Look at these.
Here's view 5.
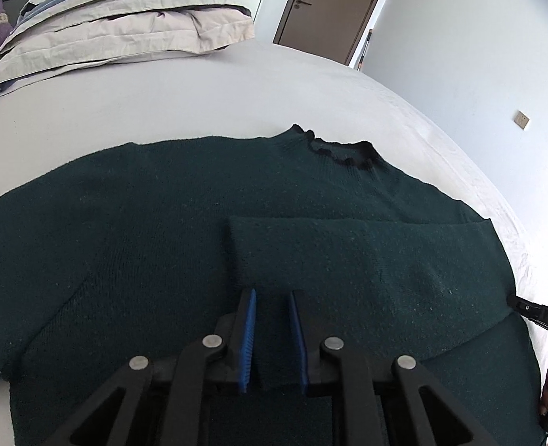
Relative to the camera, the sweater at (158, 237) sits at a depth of 12.0 centimeters.
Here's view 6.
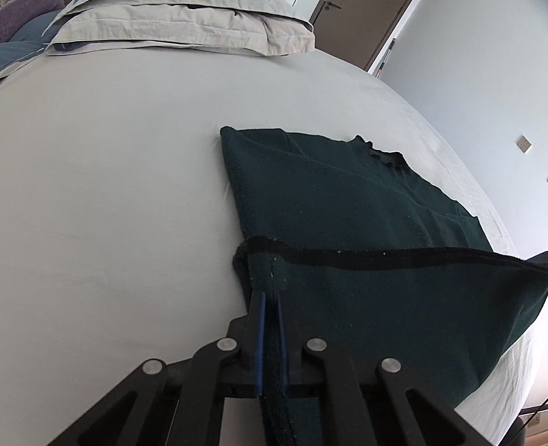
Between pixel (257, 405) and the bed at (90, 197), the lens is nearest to pixel (257, 405).
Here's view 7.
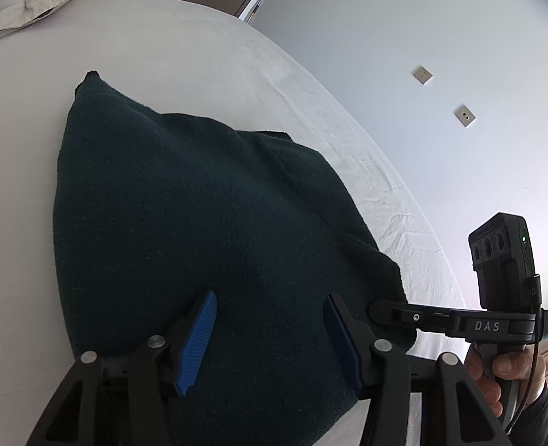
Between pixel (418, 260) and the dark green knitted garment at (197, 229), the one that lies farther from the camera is pixel (418, 260).
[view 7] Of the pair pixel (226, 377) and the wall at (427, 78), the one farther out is the wall at (427, 78).
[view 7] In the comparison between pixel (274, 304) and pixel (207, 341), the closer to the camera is pixel (207, 341).
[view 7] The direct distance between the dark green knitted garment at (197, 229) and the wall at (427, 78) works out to 143.6 centimeters.
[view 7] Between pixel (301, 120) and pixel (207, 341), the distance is 38.9 centimeters.
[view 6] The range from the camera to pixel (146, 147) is 19.9 centimeters.
